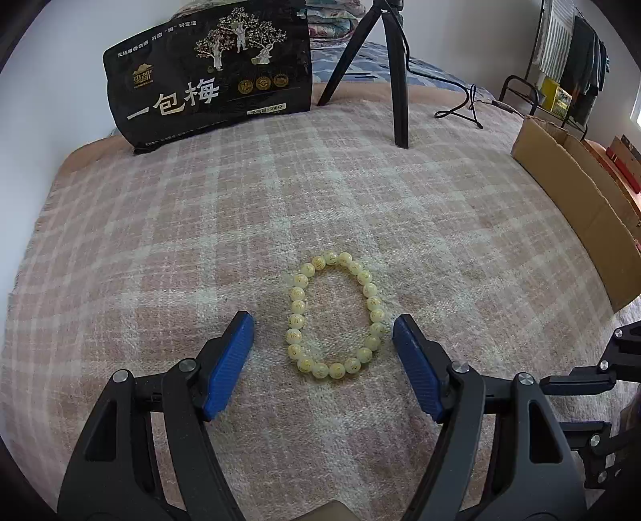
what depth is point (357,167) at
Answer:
~193 millimeters.
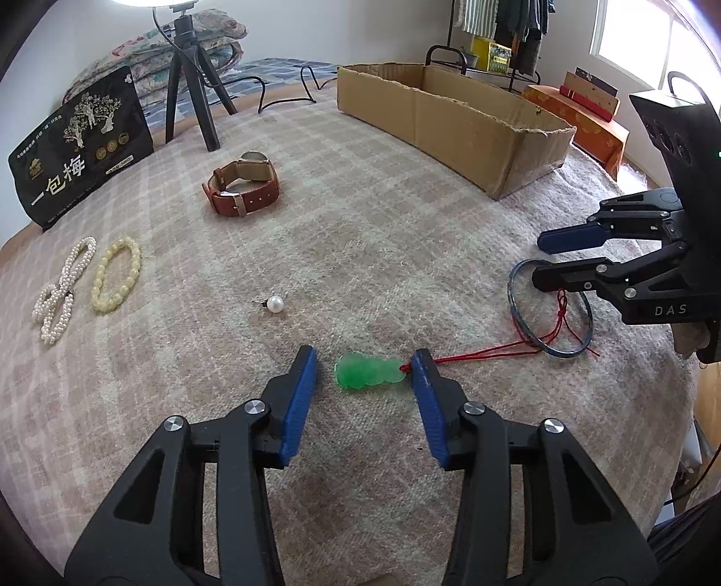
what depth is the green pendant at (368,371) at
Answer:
~118 millimeters.
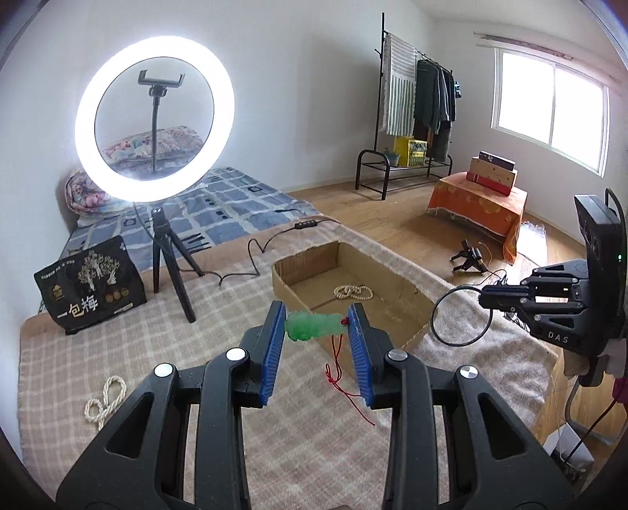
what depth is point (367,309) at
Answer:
~418 millimeters.
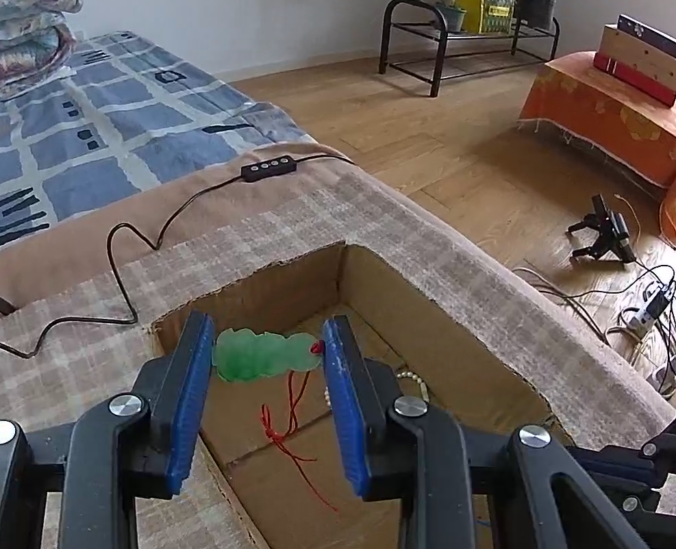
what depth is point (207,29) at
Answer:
~1332 millimeters.
